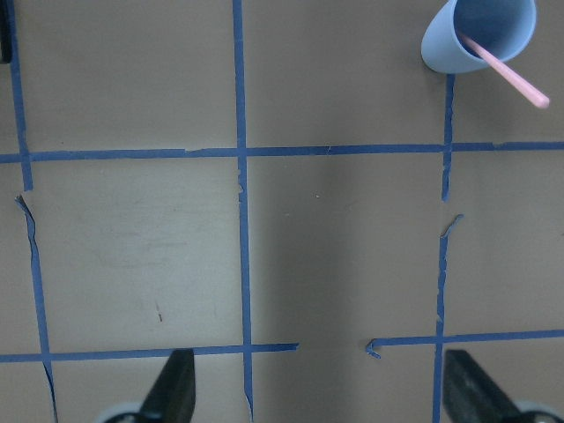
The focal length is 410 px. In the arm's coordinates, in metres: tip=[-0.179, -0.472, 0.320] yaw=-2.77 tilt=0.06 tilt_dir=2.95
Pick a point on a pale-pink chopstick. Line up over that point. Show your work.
Pale-pink chopstick: pixel (512, 77)
Going straight down, the gripper lands at: (280, 223)
Error right in the image ≈ 0.179 m
Error up in the image ≈ 0.141 m
Image right, in the arm's axes = (cos(yaw), sin(yaw)) = (cos(-2.77), sin(-2.77)) = (-0.932, -0.363)
Image up, in the arm's axes = (-sin(yaw), cos(yaw)) = (0.363, -0.932)
Move = error right × image right + error up × image up = 0.179 × (-0.932, -0.363) + 0.141 × (0.363, -0.932) = (-0.116, -0.196) m
Target = tip + move = (-0.179, -0.472) + (-0.116, -0.196) = (-0.295, -0.668) m
Length of the move = √((-0.116)² + (-0.196)²) = 0.228 m
Lined up before moving (within 0.02 m)? 0.228 ≥ 0.02, so no
